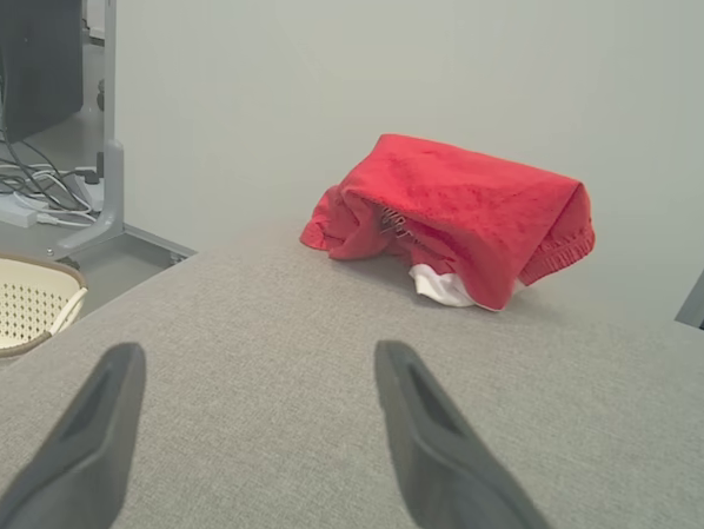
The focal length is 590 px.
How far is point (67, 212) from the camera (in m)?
1.362
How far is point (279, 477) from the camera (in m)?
0.286
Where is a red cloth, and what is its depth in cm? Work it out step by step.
Pixel: (486, 219)
Endpoints: (342, 182), (578, 259)
Size in the image = sqrt((578 - 342)^2 + (259 - 182)^2) = 248 px
Physical size: about 17.8 cm
Depth = focal length * physical size / size in the image = 590 * 17.8 / 248 = 42.3 cm
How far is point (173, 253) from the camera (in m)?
1.204
